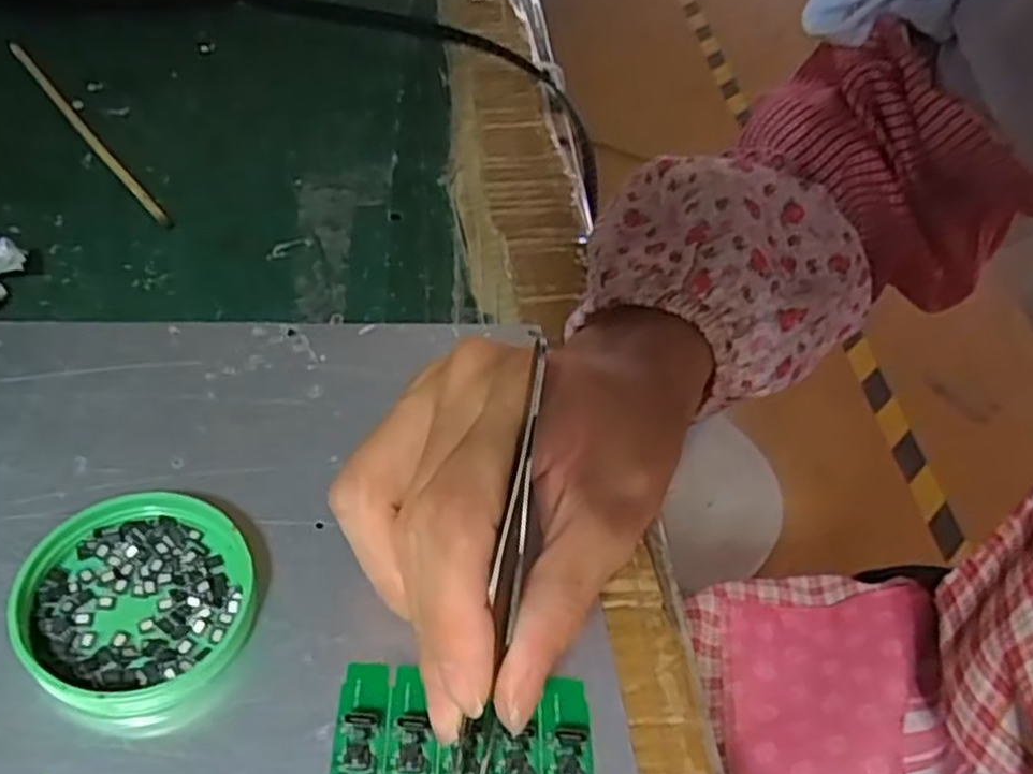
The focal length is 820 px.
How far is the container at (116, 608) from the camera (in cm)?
23.3
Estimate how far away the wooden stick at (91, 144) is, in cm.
40.2
